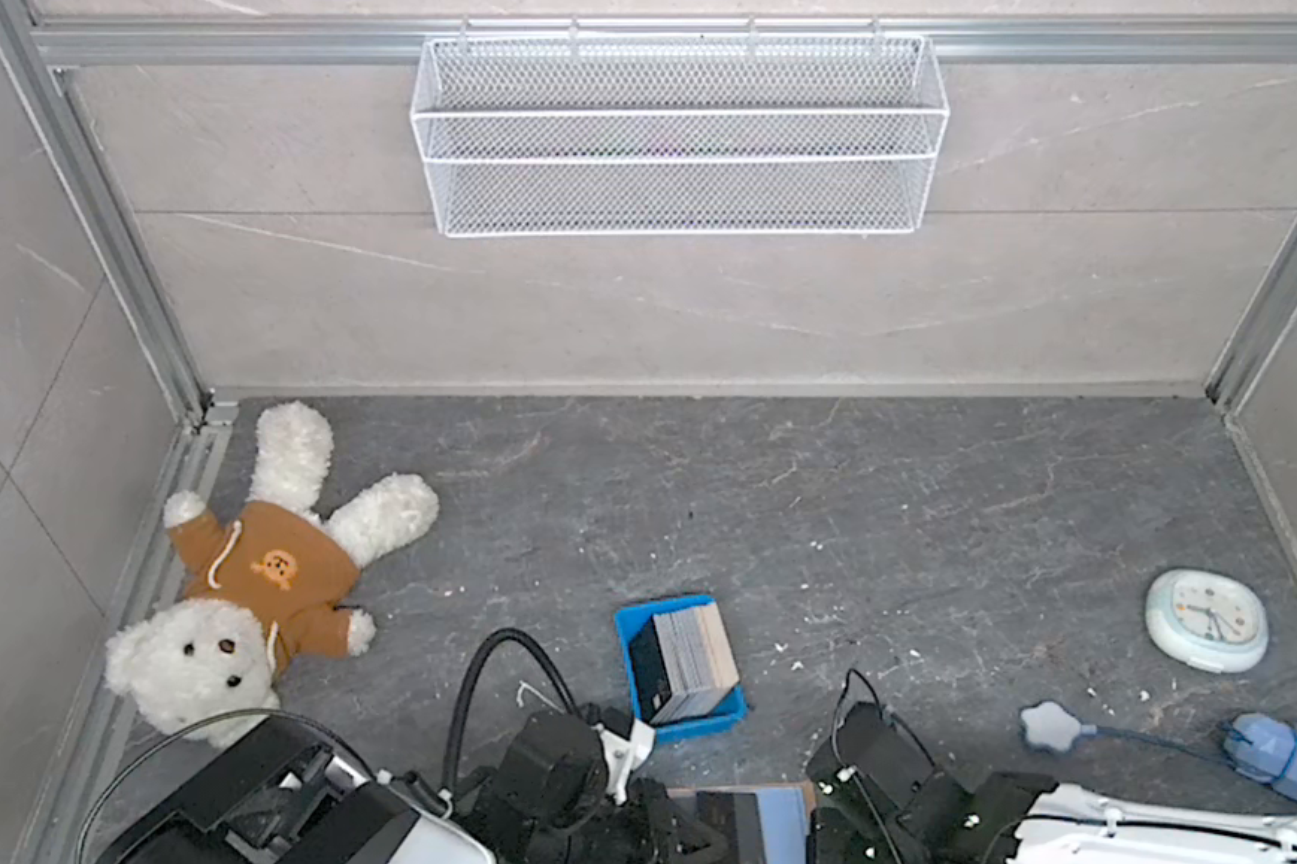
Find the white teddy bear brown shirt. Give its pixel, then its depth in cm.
(267, 578), 97.4 cm
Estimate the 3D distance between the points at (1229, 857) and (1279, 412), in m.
0.847
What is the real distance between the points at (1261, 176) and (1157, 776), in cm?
58.7
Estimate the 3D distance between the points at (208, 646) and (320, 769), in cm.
42.0
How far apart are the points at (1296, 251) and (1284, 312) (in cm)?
7.3
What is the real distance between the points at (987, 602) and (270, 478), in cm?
70.0
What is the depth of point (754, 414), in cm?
122.3
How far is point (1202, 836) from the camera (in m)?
0.536
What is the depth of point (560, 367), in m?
1.242
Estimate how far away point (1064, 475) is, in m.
1.168
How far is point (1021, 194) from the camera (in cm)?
107.0
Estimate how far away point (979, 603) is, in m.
1.060
